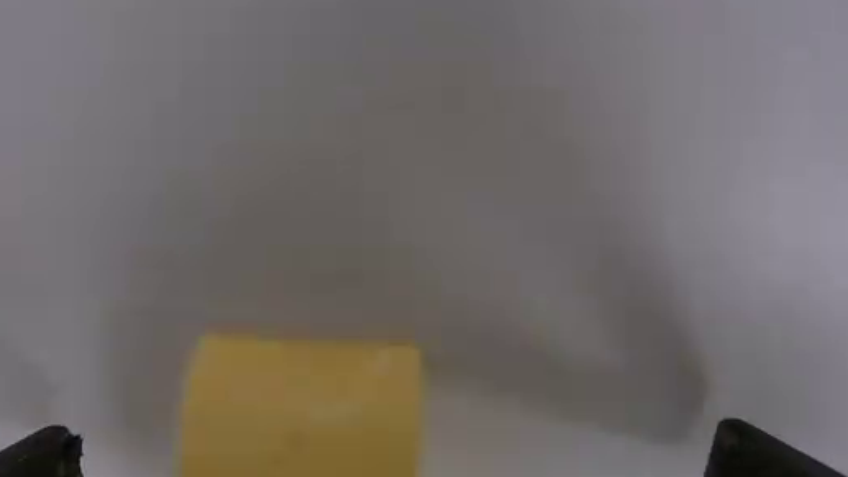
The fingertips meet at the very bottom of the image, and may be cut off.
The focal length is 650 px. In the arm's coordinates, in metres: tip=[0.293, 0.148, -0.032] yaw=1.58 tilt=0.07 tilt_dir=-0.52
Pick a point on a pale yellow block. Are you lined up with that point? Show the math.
Pale yellow block: at (299, 430)
Where the gripper would land: (395, 461)
Error right in the picture ~ -0.013 m
Error up in the picture ~ 0.013 m
Picture right, in the arm's axes = (cos(yaw), sin(yaw)) = (cos(1.58), sin(1.58)) = (-0.009, 1.000)
Picture up, in the arm's axes = (-sin(yaw), cos(yaw)) = (-1.000, -0.009)
Move = error right * picture right + error up * picture up = -0.013 * (-0.009, 1.000) + 0.013 * (-1.000, -0.009) = (-0.013, -0.013) m
New position = tip + move = (0.293, 0.148) + (-0.013, -0.013) = (0.280, 0.135) m
Length of the move = sqrt((-0.013)**2 + (-0.013)**2) = 0.018 m
Lined up (within 0.02 m)? 0.018 < 0.02, so yes
